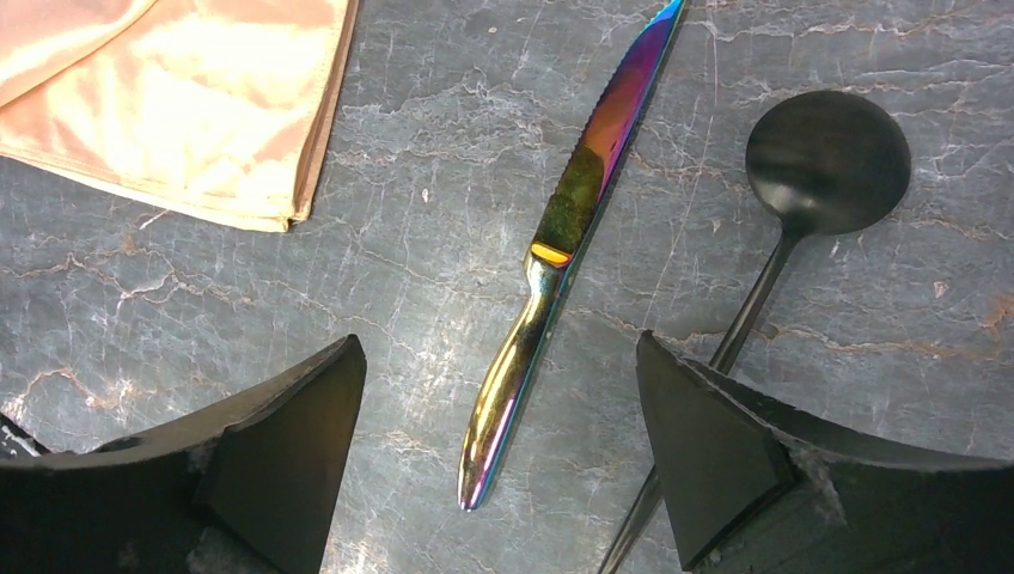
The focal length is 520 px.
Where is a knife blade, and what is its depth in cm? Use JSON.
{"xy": [575, 206], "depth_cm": 20.1}
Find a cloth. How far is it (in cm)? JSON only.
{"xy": [170, 95], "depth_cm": 27.0}
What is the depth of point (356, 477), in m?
0.236
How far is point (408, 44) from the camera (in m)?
0.227
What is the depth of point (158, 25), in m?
0.272
